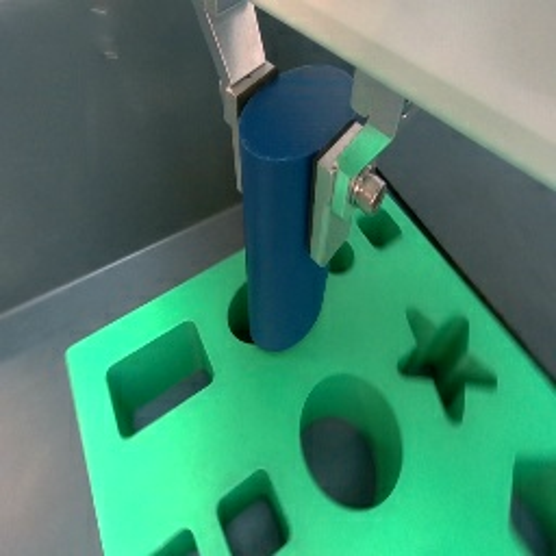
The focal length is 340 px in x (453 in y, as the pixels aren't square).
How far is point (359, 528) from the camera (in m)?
0.154
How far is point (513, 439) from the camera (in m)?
0.176
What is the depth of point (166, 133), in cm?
25.9
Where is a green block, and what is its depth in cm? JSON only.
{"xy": [459, 422], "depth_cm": 18.0}
